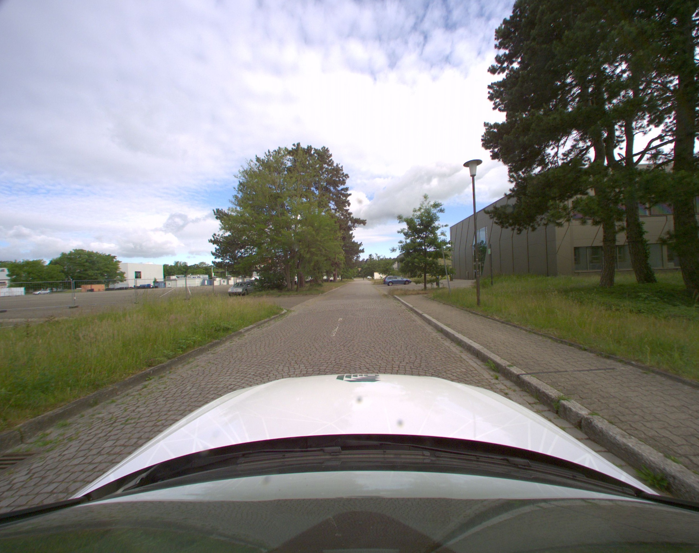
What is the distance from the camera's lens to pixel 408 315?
33.9 feet

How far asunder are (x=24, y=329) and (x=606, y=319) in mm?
14604

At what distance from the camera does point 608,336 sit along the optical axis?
4678 millimetres

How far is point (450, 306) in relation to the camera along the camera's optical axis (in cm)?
1129

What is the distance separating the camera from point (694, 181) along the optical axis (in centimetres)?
669

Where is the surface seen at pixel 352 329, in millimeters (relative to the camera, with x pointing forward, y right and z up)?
(7600, -65, -1551)

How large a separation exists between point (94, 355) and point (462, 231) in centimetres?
4680

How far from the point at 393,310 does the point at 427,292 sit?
25.8 ft

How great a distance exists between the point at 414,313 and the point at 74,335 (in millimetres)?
10208

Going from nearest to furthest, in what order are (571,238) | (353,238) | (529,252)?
(571,238), (529,252), (353,238)

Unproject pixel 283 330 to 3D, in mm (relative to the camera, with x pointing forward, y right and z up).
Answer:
(8021, -2193, -1685)

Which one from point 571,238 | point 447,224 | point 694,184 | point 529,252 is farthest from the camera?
point 529,252

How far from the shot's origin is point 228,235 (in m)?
29.3

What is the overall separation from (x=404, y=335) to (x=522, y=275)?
2278cm

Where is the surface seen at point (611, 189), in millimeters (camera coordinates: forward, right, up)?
(8126, 7985, 2620)

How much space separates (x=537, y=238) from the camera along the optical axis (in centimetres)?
2559

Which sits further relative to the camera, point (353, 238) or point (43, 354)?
point (353, 238)

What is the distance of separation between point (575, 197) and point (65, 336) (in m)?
14.6

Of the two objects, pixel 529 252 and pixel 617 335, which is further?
pixel 529 252

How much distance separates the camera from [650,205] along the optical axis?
768cm

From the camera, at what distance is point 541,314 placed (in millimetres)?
6972

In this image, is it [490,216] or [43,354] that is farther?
[490,216]

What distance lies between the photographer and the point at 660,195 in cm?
720
